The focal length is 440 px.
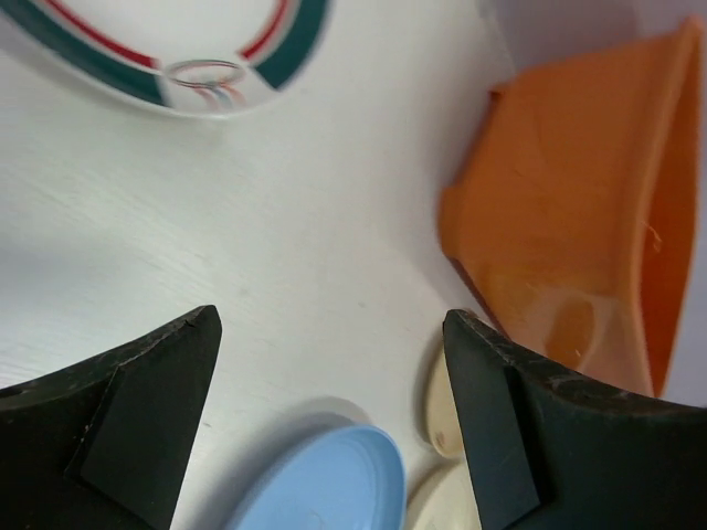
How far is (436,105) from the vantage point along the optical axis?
390 mm

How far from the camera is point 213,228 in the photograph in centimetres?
24.5

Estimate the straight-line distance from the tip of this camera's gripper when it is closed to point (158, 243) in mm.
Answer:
120

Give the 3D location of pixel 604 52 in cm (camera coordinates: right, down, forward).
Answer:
(22.6, -18.9, 37.4)

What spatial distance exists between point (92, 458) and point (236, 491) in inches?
9.06

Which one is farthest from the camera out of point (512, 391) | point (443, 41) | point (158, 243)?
point (443, 41)

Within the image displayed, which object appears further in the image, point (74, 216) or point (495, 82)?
point (495, 82)

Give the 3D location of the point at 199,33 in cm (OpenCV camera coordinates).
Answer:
(-7.6, -12.3, 22.4)

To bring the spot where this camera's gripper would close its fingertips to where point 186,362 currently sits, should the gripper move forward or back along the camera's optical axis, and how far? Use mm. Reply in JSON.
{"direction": "back", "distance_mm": 29}

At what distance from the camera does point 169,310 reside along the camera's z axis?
0.231 m

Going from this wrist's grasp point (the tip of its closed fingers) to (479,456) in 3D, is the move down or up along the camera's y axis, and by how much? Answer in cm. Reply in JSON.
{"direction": "down", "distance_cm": 3.1}

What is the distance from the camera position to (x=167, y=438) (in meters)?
0.108

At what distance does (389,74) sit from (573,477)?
33.0 cm

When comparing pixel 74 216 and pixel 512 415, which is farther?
pixel 74 216

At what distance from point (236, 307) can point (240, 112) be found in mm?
112

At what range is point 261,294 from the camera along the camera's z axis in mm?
274

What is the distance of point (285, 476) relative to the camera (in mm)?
301

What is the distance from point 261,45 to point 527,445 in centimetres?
23.8

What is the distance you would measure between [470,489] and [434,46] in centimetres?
50.7

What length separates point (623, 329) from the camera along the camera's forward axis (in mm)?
340

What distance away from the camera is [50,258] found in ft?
0.617

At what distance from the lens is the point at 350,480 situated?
35.8 centimetres

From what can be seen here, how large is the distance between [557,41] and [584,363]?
346mm

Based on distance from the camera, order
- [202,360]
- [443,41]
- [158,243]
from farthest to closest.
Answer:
[443,41] → [158,243] → [202,360]

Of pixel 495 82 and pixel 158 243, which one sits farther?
pixel 495 82

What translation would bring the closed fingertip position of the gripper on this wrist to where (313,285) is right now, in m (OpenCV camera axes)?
(-0.017, -0.005, 0.157)

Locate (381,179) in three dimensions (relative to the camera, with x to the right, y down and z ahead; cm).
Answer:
(2.9, -7.2, 34.6)
